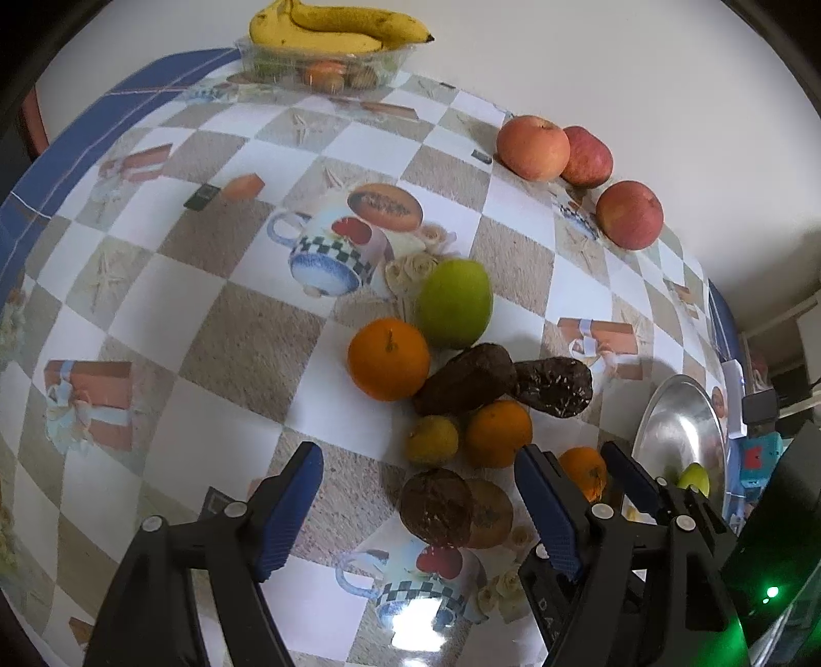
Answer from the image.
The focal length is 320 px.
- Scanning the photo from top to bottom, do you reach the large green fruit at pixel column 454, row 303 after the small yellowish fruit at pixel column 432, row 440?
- No
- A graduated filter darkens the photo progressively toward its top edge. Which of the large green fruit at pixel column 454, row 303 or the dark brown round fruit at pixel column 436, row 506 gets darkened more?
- The large green fruit
